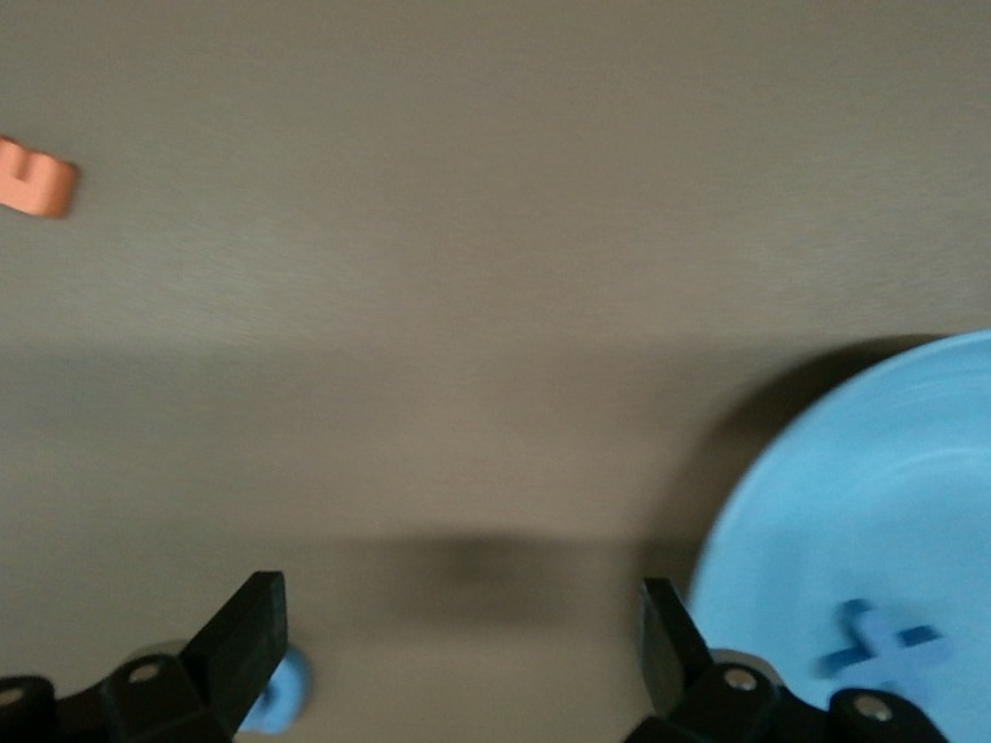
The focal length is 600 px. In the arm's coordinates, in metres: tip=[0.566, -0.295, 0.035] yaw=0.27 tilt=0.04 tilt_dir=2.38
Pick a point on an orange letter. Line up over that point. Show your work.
Orange letter: at (36, 181)
Going straight down, the gripper lands at: (473, 553)
Offset right in the image ≈ -0.141 m
Offset up in the image ≈ 0.127 m
Image right, in the arm's axes = (cos(yaw), sin(yaw)) = (cos(0.27), sin(0.27)) = (0.964, 0.267)
Image up, in the arm's axes = (-sin(yaw), cos(yaw)) = (-0.267, 0.964)
Move = offset right × image right + offset up × image up = -0.141 × (0.964, 0.267) + 0.127 × (-0.267, 0.964) = (-0.170, 0.085) m
Goal = tip + move = (0.566, -0.295) + (-0.170, 0.085) = (0.396, -0.210) m
Distance to move = √((-0.170)² + 0.085²) = 0.190 m
Already lined up (within 0.02 m)? 0.190 ≥ 0.02, so no
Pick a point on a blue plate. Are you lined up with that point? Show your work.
Blue plate: at (858, 522)
Going straight down, the gripper lands at: (473, 553)
Offset right in the image ≈ 0.127 m
Offset up in the image ≈ 0.012 m
Image right, in the arm's axes = (cos(yaw), sin(yaw)) = (cos(0.27), sin(0.27)) = (0.964, 0.267)
Image up, in the arm's axes = (-sin(yaw), cos(yaw)) = (-0.267, 0.964)
Move = offset right × image right + offset up × image up = 0.127 × (0.964, 0.267) + 0.012 × (-0.267, 0.964) = (0.119, 0.045) m
Goal = tip + move = (0.566, -0.295) + (0.119, 0.045) = (0.685, -0.250) m
Distance to move = √(0.119² + 0.045²) = 0.127 m
Lined up (within 0.02 m)? 0.127 ≥ 0.02, so no
